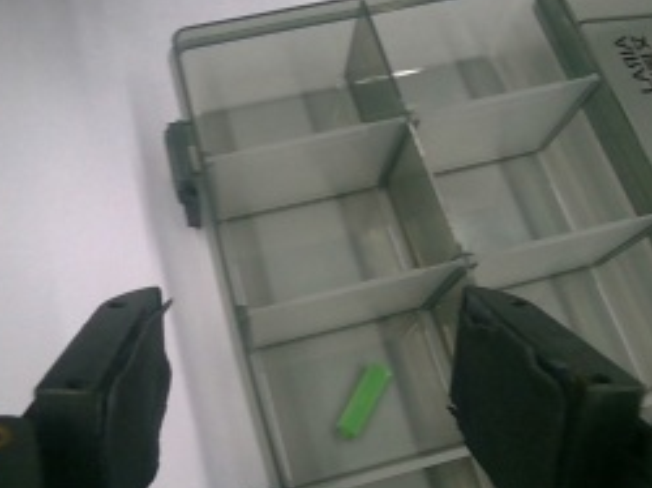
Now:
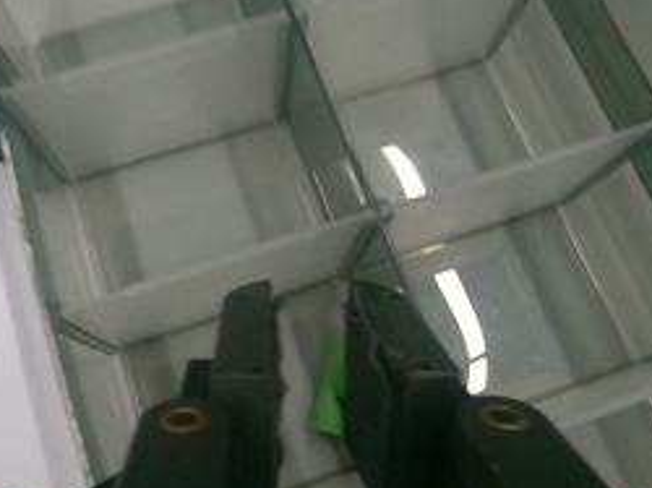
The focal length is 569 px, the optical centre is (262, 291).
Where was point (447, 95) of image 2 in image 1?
[507, 176]
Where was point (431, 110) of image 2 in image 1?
[495, 188]
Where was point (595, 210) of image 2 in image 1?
[620, 272]
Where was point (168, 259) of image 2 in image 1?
[291, 285]
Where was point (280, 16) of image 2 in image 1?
[400, 120]
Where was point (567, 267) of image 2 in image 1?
[597, 314]
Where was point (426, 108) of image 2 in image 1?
[491, 185]
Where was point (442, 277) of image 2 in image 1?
hidden
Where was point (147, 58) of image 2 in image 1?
[306, 142]
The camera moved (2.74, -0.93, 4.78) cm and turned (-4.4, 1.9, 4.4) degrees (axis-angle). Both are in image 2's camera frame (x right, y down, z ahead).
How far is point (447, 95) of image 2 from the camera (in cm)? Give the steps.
In image 1: (507, 176)
Lens distortion: small
Without the rotation = (507, 176) rotated by (4.4, -1.9, -4.4) degrees = (478, 114)
Disparity in x = 478 - 447 = 31 px
Pixels from centre = 478 - 262 = 216 px
Depth = (focal length * move right - pixels from centre * move ahead) / disparity = (569 * 2.74 - 216 * 4.78) / 31 = (1559.06 - 1032.48) / 31 = 526.58 / 31 = 17.0 cm
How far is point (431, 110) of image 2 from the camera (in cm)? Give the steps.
In image 1: (495, 188)
Lens distortion: small
Without the rotation = (495, 188) rotated by (4.4, -1.9, -4.4) degrees = (467, 127)
Disparity in x = 467 - 431 = 36 px
Pixels from centre = 467 - 262 = 205 px
Depth = (focal length * move right - pixels from centre * move ahead) / disparity = (569 * 2.74 - 205 * 4.78) / 36 = (1559.06 - 979.9) / 36 = 579.16 / 36 = 16.1 cm
